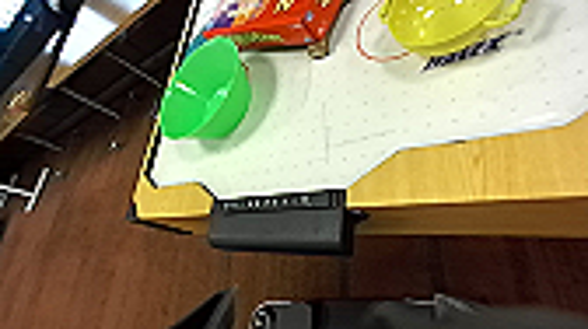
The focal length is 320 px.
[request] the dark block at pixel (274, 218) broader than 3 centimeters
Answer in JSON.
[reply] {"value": true}
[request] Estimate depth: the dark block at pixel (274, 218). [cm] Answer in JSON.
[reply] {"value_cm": 42.2}
